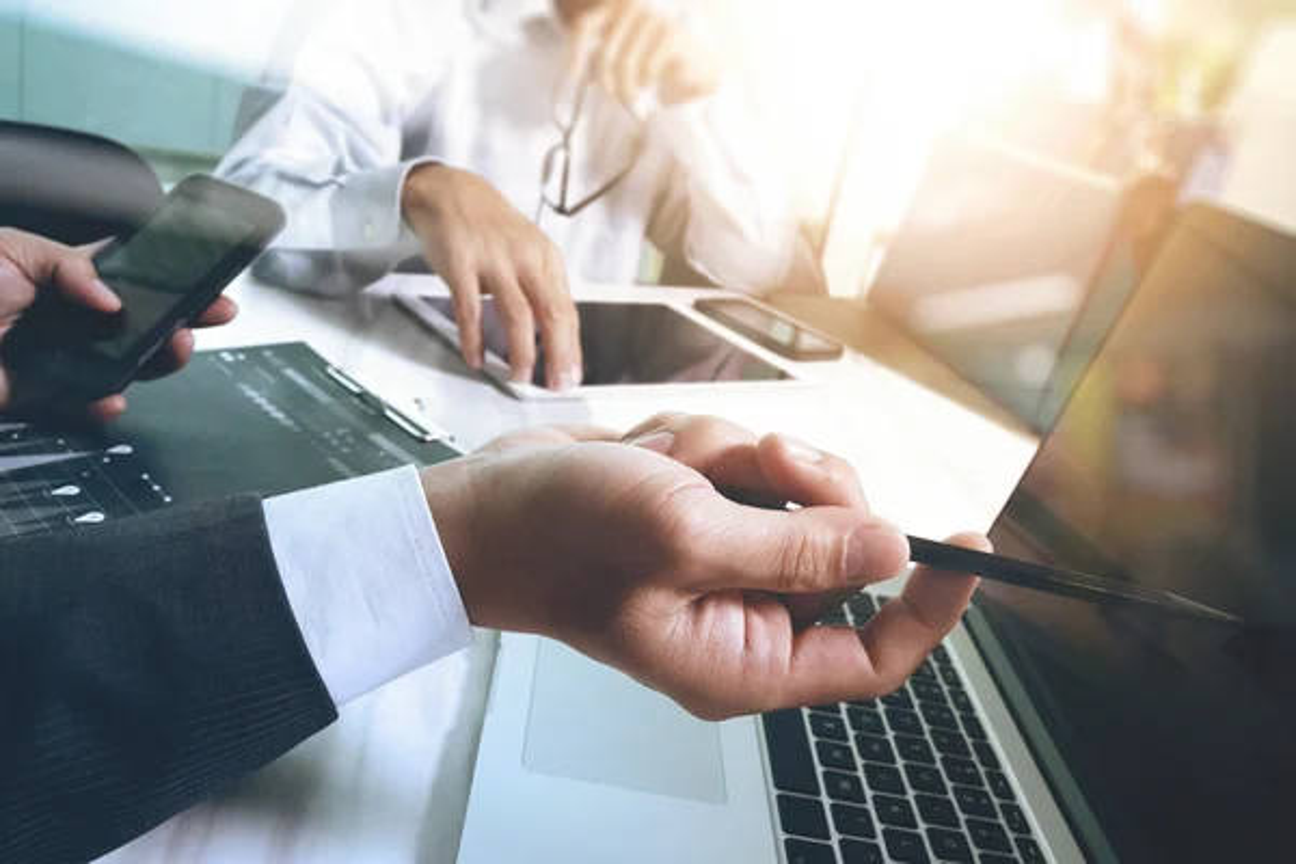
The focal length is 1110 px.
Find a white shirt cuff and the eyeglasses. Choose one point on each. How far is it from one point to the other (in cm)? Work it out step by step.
White shirt cuff: pixel (368, 579), depth: about 36.7 cm
Eyeglasses: pixel (564, 158), depth: about 75.2 cm
Gap across the image: about 23.8 cm
Depth gap = 75.2 - 36.7 = 38.5 cm
Straight-line distance = sqrt(gap across the image^2 + depth gap^2) = sqrt(23.8^2 + 38.5^2) = 45.3 cm
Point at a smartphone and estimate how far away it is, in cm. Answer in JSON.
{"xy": [770, 329], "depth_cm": 68.2}
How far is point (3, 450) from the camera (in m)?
0.430
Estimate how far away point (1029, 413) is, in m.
0.663
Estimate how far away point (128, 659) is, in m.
0.334
